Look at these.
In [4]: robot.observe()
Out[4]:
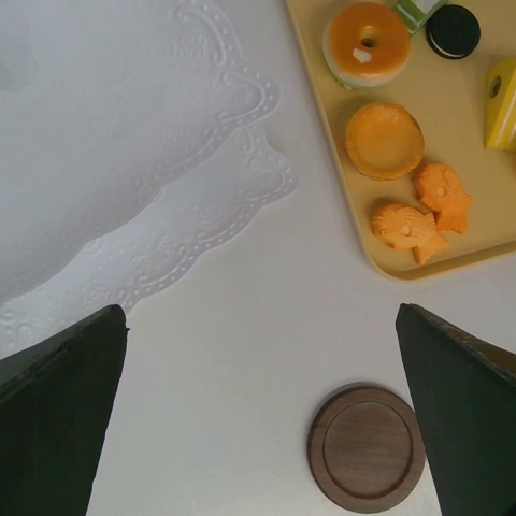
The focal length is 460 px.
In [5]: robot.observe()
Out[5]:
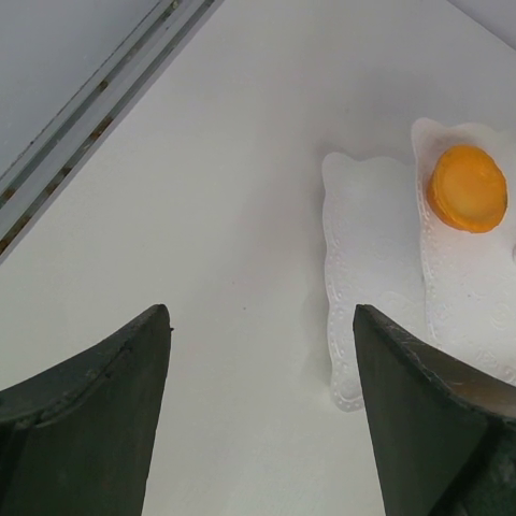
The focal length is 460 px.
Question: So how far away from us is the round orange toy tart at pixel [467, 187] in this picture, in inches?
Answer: 12.0 inches or so.

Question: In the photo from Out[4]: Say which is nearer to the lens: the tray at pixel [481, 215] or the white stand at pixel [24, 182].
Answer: The white stand, by the look of it.

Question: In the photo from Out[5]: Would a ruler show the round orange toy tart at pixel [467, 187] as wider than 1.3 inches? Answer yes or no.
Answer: Yes.

